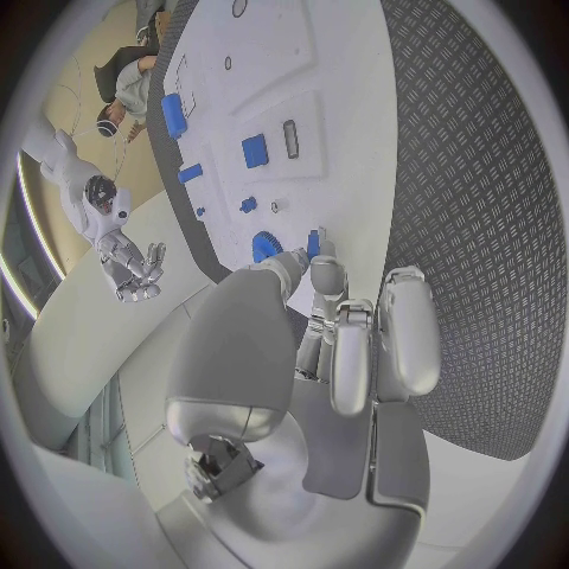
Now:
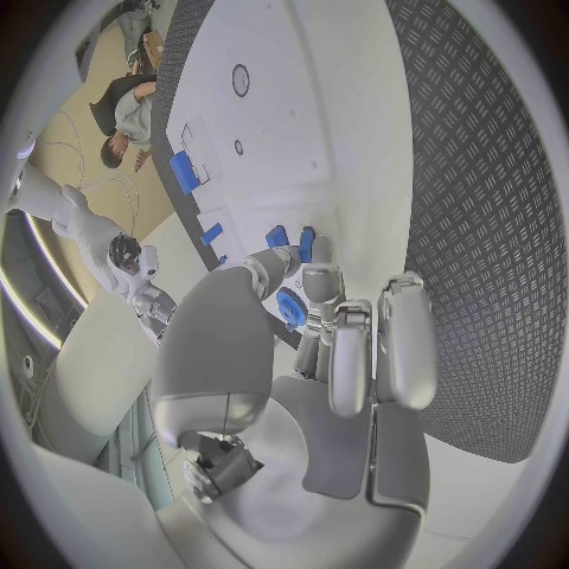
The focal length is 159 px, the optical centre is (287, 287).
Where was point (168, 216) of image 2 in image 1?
[157, 194]
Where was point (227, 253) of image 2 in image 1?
[204, 203]
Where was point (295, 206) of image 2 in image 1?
[276, 108]
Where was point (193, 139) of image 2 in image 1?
[187, 69]
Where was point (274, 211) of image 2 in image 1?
[254, 123]
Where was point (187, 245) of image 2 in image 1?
[172, 226]
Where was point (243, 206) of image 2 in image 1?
[225, 135]
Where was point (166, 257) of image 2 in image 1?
[149, 235]
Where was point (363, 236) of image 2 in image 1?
[348, 123]
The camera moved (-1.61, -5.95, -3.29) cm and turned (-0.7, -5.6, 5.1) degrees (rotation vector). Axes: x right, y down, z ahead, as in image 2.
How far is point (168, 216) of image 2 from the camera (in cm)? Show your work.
Same point in image 1: (157, 194)
Lens distortion: too large to triangulate
Depth ≈ 121.6 cm
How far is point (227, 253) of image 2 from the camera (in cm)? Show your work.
Same point in image 1: (204, 203)
Lens distortion: too large to triangulate
Depth ≈ 30.3 cm
